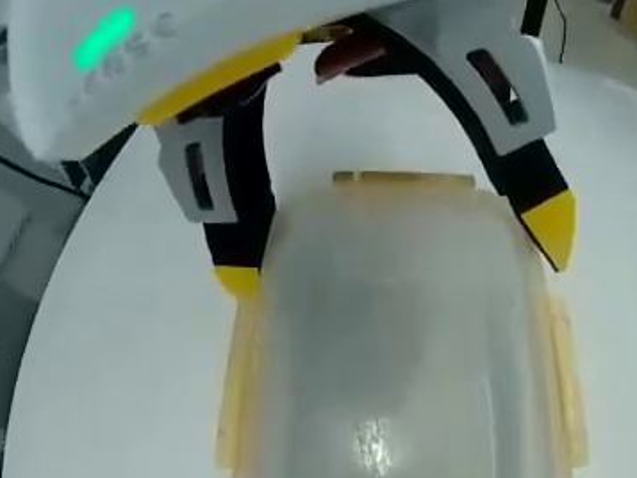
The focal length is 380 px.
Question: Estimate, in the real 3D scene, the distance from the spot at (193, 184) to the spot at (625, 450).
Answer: 9.6 inches.

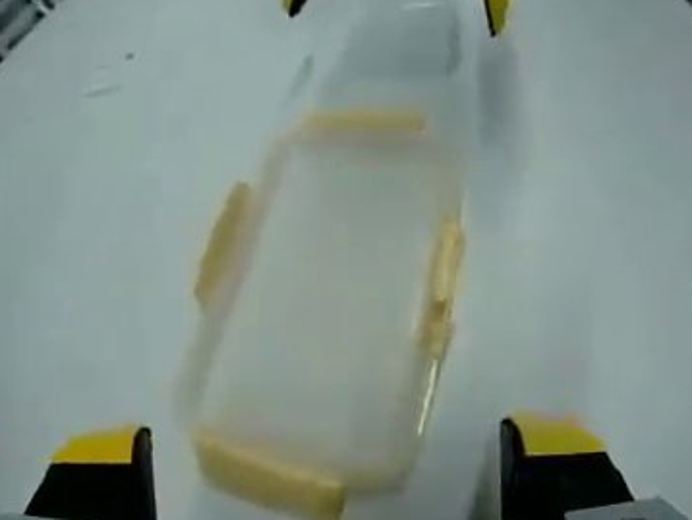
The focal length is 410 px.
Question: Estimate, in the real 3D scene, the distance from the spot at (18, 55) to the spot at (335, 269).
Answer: 34.1 inches.

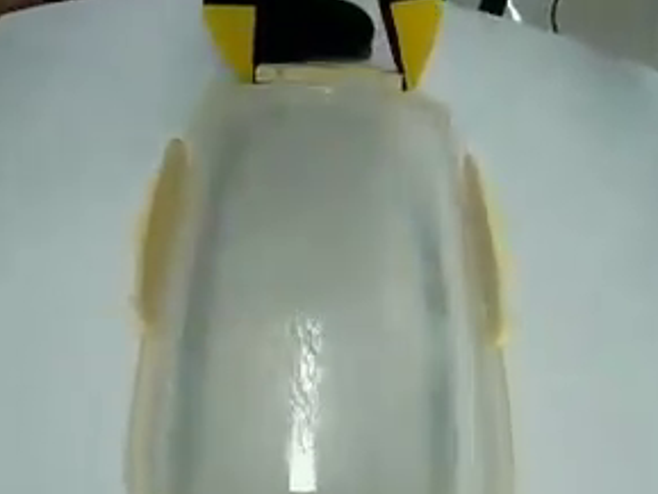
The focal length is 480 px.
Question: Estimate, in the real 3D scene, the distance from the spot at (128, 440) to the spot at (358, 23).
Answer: 10.9 inches.

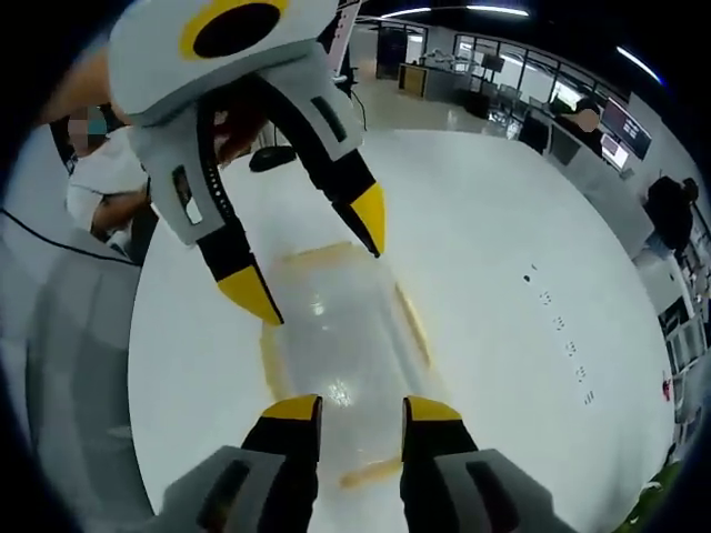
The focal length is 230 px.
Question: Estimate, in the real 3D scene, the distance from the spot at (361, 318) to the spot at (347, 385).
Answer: 2.9 inches.

